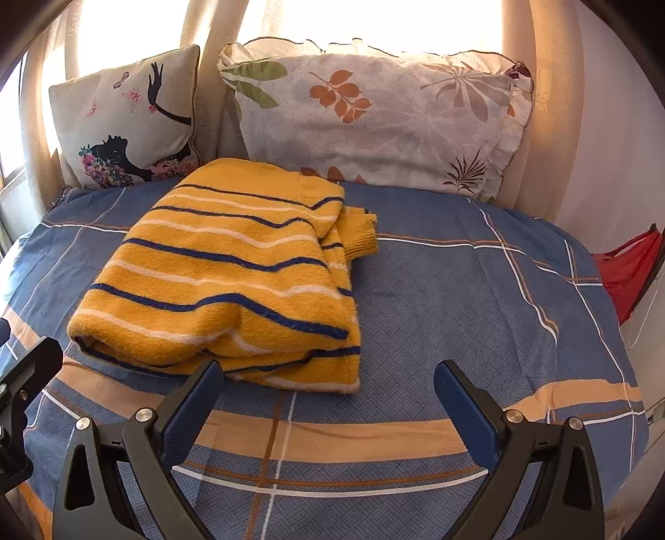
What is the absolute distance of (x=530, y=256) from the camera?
268mm

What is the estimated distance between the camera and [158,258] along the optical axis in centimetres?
14.3

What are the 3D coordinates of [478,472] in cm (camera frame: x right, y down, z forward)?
(9.3, 11.6, 10.6)

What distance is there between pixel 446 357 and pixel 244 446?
150mm

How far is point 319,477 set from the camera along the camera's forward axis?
0.365ft

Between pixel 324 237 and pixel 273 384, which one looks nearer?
pixel 273 384

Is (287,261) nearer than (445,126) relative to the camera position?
Yes

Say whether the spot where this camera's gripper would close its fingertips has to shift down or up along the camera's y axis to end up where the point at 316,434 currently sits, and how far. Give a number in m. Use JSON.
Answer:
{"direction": "down", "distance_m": 0.049}

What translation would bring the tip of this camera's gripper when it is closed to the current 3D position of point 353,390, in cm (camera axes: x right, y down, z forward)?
(1.4, 2.5, 1.2)

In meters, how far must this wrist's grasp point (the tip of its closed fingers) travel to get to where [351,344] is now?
0.020

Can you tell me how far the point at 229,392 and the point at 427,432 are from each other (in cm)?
12.7

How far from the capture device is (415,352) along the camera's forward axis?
6.85 inches

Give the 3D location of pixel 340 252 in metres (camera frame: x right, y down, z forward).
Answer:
(0.009, -0.024, 0.185)

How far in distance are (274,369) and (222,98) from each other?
42.9cm

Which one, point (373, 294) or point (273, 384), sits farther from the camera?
point (373, 294)

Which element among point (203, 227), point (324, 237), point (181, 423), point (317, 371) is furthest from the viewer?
point (324, 237)

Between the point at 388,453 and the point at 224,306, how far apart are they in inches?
4.86

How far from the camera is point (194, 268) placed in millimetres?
148

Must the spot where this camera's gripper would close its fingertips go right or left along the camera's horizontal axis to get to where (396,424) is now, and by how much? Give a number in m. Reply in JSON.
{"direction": "right", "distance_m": 0.041}

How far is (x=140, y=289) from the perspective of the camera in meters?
0.128

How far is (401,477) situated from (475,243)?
0.266 meters

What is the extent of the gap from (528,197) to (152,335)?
59.9 cm

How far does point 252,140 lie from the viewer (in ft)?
1.146

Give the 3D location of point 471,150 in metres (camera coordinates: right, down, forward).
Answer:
(0.222, -0.209, 0.310)

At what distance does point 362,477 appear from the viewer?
112 millimetres

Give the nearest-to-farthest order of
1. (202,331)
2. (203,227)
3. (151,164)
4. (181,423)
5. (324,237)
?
(181,423), (202,331), (203,227), (324,237), (151,164)

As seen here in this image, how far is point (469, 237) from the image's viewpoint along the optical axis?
11.10 inches
